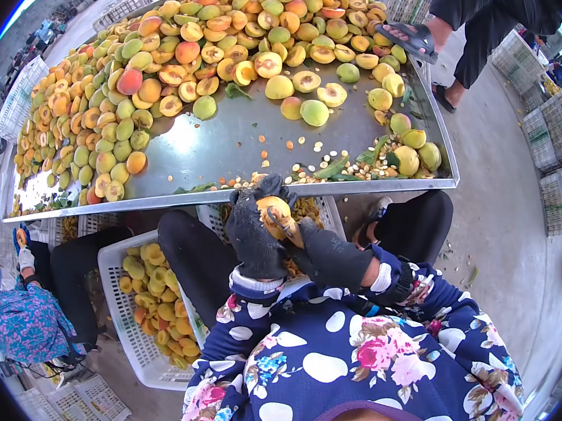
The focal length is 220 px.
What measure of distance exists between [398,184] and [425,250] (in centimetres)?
15.5

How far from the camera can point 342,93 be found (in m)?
0.432

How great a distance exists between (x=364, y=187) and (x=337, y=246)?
0.539 ft

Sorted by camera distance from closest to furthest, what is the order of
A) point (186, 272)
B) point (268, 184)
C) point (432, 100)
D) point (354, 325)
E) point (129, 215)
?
point (354, 325) < point (268, 184) < point (186, 272) < point (432, 100) < point (129, 215)

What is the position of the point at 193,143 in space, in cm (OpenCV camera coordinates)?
(-20.3, -15.3, 46.2)

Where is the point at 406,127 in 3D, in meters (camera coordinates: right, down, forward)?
(0.289, -0.192, 0.420)

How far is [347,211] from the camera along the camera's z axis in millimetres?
816

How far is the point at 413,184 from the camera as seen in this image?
1.233 ft

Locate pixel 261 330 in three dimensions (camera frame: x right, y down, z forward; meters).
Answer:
(-0.029, 0.174, 0.281)

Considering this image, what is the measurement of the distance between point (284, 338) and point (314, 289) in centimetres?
13.7

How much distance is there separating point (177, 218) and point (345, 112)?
0.432 metres

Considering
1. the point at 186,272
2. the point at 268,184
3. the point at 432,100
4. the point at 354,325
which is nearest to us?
the point at 354,325

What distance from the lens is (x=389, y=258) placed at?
25.5 centimetres

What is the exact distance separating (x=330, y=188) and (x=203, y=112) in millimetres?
346

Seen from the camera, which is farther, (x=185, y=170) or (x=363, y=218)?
(x=363, y=218)

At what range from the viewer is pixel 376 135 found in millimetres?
453

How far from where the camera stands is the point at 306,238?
280 mm

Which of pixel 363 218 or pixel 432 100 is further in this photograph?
pixel 363 218

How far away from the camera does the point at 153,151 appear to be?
1.522 ft

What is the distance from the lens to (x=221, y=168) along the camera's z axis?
448 mm

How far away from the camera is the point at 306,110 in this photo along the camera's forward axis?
1.407 feet

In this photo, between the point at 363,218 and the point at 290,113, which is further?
the point at 363,218

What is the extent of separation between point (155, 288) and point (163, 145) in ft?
1.399
